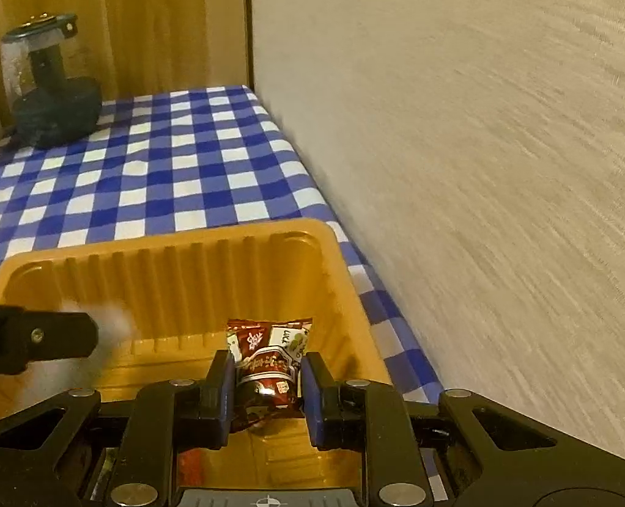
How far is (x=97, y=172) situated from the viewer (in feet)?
1.506

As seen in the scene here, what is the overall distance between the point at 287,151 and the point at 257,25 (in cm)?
23.8

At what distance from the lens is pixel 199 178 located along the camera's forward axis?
450 mm

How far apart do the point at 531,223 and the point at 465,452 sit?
0.135 m

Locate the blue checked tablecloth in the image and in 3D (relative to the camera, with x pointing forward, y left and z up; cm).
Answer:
(159, 173), at (45.4, 15.8, 8.4)

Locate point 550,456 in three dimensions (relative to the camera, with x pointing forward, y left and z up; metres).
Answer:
(0.064, -0.041, -0.034)

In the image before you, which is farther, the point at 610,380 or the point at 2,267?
the point at 2,267

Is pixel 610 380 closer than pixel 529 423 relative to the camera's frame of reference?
No

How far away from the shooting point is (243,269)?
27.9 centimetres

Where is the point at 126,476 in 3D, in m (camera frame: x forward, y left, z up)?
(0.058, 0.027, -0.033)

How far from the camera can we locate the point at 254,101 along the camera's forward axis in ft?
1.981

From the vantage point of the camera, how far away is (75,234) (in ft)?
1.231

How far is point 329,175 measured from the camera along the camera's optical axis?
16.50 inches

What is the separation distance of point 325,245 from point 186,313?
0.326ft

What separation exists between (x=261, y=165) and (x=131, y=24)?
0.317 metres

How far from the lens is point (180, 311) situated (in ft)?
0.927

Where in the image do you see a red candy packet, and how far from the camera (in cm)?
(269, 350), 14.3 cm

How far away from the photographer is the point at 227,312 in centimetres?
28.9

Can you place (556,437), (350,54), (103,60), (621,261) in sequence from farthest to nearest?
(103,60)
(350,54)
(621,261)
(556,437)
